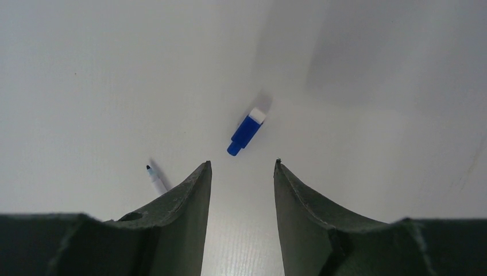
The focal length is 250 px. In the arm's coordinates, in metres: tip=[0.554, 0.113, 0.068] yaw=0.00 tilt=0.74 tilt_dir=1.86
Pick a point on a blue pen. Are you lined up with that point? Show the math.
Blue pen: at (249, 126)
Going straight down, the gripper lands at: (259, 147)
Error right in the image ~ -0.005 m
Error up in the image ~ 0.018 m
Image right, in the arm's axes = (cos(yaw), sin(yaw)) = (cos(0.00), sin(0.00)) = (1.000, 0.000)
Image up, in the arm's axes = (-sin(yaw), cos(yaw)) = (0.000, 1.000)
Move = error right * image right + error up * image up = -0.005 * (1.000, 0.000) + 0.018 * (0.000, 1.000) = (-0.005, 0.018) m
New position = tip + move = (0.554, 0.113) + (-0.005, 0.018) = (0.549, 0.131) m
Distance to move = sqrt((-0.005)**2 + 0.018**2) = 0.019 m
Lined up (within 0.02 m)? 0.019 < 0.02, so yes
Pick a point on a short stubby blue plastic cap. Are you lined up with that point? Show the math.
Short stubby blue plastic cap: at (234, 149)
Going straight down, the gripper lands at: (259, 147)
Error right in the image ~ -0.018 m
Error up in the image ~ 0.000 m
Image right, in the arm's axes = (cos(yaw), sin(yaw)) = (cos(0.00), sin(0.00)) = (1.000, 0.000)
Image up, in the arm's axes = (-sin(yaw), cos(yaw)) = (0.000, 1.000)
Move = error right * image right + error up * image up = -0.018 * (1.000, 0.000) + 0.000 * (0.000, 1.000) = (-0.018, 0.000) m
New position = tip + move = (0.554, 0.113) + (-0.018, 0.000) = (0.536, 0.113) m
Distance to move = sqrt((-0.018)**2 + 0.000**2) = 0.018 m
Lined up (within 0.02 m)? 0.018 < 0.02, so yes
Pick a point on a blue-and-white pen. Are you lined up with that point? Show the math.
Blue-and-white pen: at (158, 184)
Going straight down, the gripper lands at: (259, 147)
Error right in the image ~ -0.093 m
Error up in the image ~ -0.039 m
Image right, in the arm's axes = (cos(yaw), sin(yaw)) = (cos(0.00), sin(0.00)) = (1.000, 0.000)
Image up, in the arm's axes = (-sin(yaw), cos(yaw)) = (0.000, 1.000)
Move = error right * image right + error up * image up = -0.093 * (1.000, 0.000) + (-0.039) * (0.000, 1.000) = (-0.093, -0.039) m
New position = tip + move = (0.554, 0.113) + (-0.093, -0.039) = (0.461, 0.074) m
Distance to move = sqrt((-0.093)**2 + (-0.039)**2) = 0.101 m
Lined up (within 0.02 m)? 0.101 >= 0.02, so no
